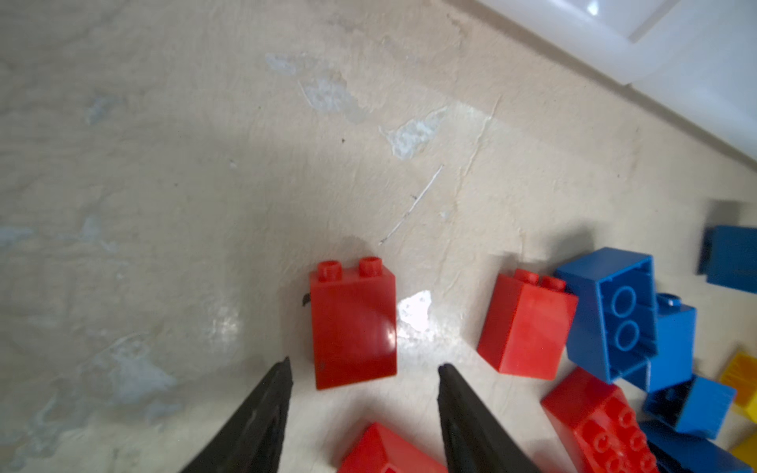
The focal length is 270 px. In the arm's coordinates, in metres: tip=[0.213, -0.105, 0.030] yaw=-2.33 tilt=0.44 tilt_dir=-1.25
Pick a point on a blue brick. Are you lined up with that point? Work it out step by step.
Blue brick: pixel (611, 278)
Spot straight below the gripper: (358, 368)
Error right in the picture ≈ 0.122 m
Error up in the picture ≈ 0.026 m
Picture right, in the arm's axes = (cos(yaw), sin(yaw)) = (cos(-2.33), sin(-2.33)) = (-0.688, -0.725)
Picture up, in the arm's axes = (-sin(yaw), cos(yaw)) = (0.725, -0.688)
Move = error right × picture right + error up × picture up = 0.122 × (-0.688, -0.725) + 0.026 × (0.725, -0.688) = (-0.065, -0.106) m
Goal = tip + move = (0.213, -0.105) + (-0.065, -0.106) = (0.148, -0.211) m
Length of the move = √((-0.065)² + (-0.106)²) = 0.124 m
Lined up (within 0.02 m)? 0.124 ≥ 0.02, so no
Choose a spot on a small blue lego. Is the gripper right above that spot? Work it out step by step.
Small blue lego: pixel (676, 406)
Spot straight below the gripper: (358, 368)
Error right in the picture ≈ 0.188 m
Error up in the picture ≈ -0.051 m
Picture right, in the arm's axes = (cos(yaw), sin(yaw)) = (cos(-2.33), sin(-2.33)) = (-0.688, -0.725)
Picture up, in the arm's axes = (-sin(yaw), cos(yaw)) = (0.725, -0.688)
Move = error right × picture right + error up × picture up = 0.188 × (-0.688, -0.725) + (-0.051) × (0.725, -0.688) = (-0.166, -0.101) m
Goal = tip + move = (0.213, -0.105) + (-0.166, -0.101) = (0.047, -0.206) m
Length of the move = √((-0.166)² + (-0.101)²) = 0.194 m
Lined up (within 0.02 m)? 0.194 ≥ 0.02, so no
